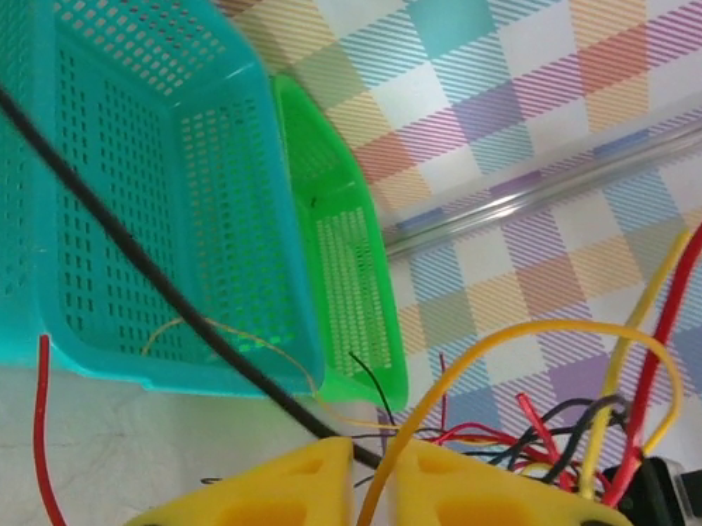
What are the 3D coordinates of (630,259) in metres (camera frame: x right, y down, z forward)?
(0.431, -0.006, 0.834)

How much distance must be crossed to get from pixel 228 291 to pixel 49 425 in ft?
0.598

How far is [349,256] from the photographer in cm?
76.7

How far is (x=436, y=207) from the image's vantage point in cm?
96.0

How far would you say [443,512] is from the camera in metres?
0.070

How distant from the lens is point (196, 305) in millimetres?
486

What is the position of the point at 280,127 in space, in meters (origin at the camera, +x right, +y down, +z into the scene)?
(-0.071, -0.138, 0.563)

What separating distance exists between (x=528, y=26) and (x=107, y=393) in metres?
0.610

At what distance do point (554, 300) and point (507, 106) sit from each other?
0.310 m

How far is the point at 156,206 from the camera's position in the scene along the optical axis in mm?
493

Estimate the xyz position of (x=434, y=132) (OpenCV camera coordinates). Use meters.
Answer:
(0.122, -0.190, 0.803)

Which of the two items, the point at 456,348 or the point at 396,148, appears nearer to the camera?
the point at 396,148

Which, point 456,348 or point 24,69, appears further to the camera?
point 456,348

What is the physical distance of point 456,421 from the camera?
0.845m

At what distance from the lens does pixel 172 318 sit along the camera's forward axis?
1.512ft

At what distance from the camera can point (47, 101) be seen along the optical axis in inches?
10.77

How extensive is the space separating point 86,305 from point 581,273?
2.373 feet

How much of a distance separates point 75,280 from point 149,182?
5.52 inches

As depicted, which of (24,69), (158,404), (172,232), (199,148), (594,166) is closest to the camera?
(24,69)

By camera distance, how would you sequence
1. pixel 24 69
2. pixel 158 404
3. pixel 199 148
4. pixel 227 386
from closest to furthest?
pixel 24 69 → pixel 227 386 → pixel 158 404 → pixel 199 148

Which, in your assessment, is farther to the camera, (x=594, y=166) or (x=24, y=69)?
(x=594, y=166)

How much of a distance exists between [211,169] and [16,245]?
27.1 cm

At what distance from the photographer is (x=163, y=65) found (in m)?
0.518
